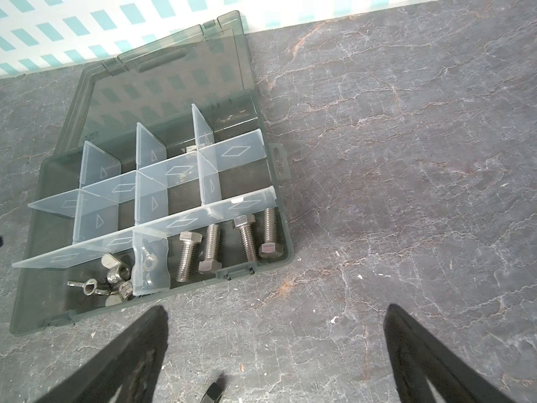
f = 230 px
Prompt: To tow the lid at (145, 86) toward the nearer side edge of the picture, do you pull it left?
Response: Yes

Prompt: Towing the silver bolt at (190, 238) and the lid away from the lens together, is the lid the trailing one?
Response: No

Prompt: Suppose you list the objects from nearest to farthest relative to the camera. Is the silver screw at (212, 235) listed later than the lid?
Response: No

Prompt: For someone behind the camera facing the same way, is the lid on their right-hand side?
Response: No

